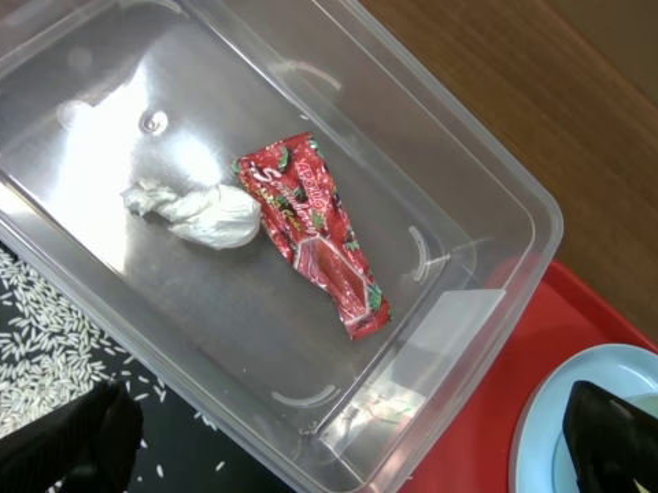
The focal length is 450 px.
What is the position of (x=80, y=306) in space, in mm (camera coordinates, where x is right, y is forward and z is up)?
(-90, 166, -22)

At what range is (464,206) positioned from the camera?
0.920 ft

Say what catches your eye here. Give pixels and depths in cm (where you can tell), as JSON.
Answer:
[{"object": "red-and-white wrapper", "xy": [317, 233], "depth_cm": 28.4}, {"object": "crumpled white tissue", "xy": [193, 214], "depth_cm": 25.2}, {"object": "clear tub", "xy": [488, 178]}]

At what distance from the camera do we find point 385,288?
0.301 metres

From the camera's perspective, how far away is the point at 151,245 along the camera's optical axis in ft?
0.900

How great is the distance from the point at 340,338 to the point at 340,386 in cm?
3.0

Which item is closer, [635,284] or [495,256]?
[495,256]

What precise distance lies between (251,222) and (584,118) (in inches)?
12.43

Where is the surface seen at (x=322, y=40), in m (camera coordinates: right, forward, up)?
(-0.003, 0.258, 0.119)

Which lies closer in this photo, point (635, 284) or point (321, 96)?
point (321, 96)

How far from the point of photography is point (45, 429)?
7.3 cm

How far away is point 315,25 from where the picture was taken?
25.3cm

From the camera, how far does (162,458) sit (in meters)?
0.252

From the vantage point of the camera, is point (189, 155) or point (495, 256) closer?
point (495, 256)

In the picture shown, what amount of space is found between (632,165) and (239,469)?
0.403m

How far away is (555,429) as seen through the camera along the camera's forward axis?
30.6 centimetres

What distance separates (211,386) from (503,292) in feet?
0.524

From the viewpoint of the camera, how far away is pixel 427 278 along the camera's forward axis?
30.9 cm
